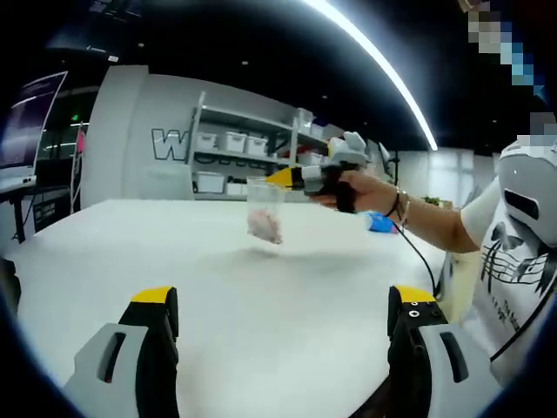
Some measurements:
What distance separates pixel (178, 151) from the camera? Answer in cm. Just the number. 278.4
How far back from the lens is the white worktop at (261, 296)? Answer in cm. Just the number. 20.4
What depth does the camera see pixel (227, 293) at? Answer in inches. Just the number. 7.9
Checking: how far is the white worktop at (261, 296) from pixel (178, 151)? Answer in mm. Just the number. 3343
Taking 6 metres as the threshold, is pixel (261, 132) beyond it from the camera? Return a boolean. False
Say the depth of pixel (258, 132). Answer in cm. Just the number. 341.2
